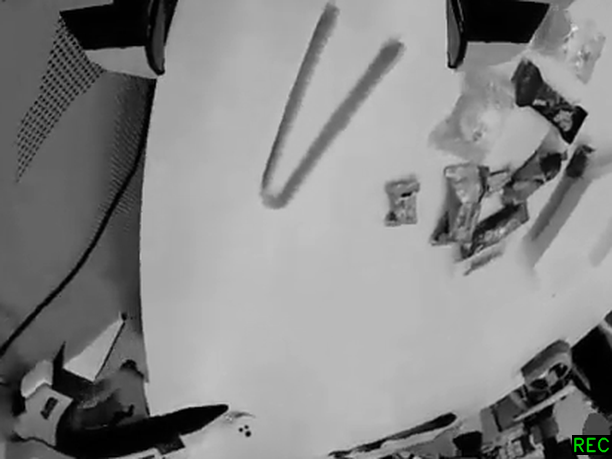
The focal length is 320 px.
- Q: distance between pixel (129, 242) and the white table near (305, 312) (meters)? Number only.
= 0.197
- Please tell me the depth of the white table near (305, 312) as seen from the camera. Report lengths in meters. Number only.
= 0.340
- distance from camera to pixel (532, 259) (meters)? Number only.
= 0.332
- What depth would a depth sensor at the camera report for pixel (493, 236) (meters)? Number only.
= 0.272
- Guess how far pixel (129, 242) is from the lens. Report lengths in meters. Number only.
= 0.263
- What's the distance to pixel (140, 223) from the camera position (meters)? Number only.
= 0.250
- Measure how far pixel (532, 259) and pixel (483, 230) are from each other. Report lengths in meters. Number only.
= 0.144
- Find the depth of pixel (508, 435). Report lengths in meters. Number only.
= 3.250
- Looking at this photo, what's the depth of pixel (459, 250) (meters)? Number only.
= 0.299
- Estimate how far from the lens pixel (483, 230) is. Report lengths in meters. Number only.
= 0.270
